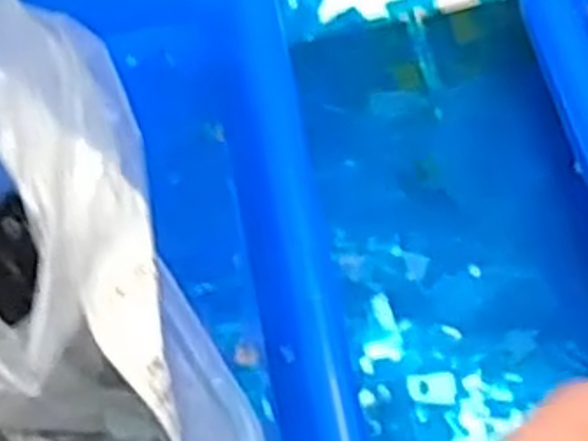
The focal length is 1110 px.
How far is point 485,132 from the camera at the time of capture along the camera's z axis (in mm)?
322

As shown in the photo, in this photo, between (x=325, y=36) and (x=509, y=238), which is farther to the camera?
(x=325, y=36)

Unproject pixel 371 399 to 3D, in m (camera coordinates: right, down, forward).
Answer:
(0.020, 0.046, 0.285)

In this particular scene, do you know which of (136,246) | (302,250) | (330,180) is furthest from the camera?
(330,180)

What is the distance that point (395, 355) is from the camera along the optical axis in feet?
0.952

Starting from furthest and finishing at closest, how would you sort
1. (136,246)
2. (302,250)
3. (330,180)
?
(330,180) → (302,250) → (136,246)

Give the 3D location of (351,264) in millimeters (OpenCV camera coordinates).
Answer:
(16, 12, 302)

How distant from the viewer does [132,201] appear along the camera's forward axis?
0.741 feet

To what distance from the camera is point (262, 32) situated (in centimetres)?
31.0

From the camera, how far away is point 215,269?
30.6cm

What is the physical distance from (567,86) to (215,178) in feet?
0.328

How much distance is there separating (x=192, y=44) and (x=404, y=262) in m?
0.091

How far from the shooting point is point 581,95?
0.291m

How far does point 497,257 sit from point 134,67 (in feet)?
0.396

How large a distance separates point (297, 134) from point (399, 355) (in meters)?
0.064

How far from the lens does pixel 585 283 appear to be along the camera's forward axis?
0.970 feet

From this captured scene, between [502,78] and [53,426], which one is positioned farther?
[502,78]

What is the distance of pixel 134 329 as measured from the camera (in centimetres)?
22.7

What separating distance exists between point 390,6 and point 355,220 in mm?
74

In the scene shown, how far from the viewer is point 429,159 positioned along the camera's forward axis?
32.1 centimetres

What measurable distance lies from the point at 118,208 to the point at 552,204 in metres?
0.135

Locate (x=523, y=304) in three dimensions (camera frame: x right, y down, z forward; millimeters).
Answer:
(61, 22, 296)
